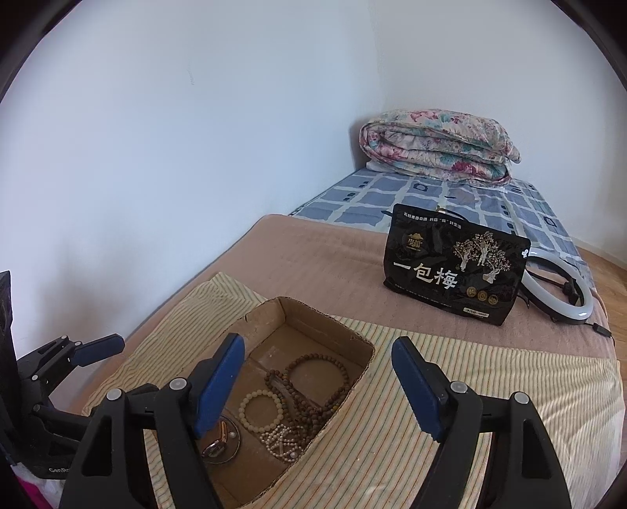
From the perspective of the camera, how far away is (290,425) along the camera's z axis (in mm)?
241

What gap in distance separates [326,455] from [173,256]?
47.6 cm

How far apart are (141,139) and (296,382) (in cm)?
50.1

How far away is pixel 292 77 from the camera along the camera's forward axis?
0.58 meters

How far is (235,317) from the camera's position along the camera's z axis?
397mm

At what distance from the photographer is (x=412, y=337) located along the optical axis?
0.32 meters

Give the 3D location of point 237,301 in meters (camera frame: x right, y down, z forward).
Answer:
(-0.141, 0.054, 0.428)

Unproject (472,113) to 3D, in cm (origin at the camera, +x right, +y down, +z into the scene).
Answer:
(90.8, -91.7, 94.4)

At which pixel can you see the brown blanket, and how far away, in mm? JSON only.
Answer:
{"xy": [333, 255], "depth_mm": 519}

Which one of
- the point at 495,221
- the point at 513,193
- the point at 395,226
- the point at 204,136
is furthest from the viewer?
the point at 513,193

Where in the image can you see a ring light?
[564,290]

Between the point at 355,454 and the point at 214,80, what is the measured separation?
0.72m

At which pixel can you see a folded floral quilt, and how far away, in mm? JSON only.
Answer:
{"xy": [439, 145], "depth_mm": 833}

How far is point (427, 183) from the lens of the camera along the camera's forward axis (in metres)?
0.88

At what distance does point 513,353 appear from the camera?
0.844 feet

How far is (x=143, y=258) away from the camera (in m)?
0.40

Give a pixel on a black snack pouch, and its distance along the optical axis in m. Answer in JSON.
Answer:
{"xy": [455, 266], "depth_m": 0.331}

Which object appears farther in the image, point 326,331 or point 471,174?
point 471,174

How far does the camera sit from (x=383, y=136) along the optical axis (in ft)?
3.03

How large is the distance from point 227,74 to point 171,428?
0.65 m

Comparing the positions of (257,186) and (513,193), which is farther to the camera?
(513,193)
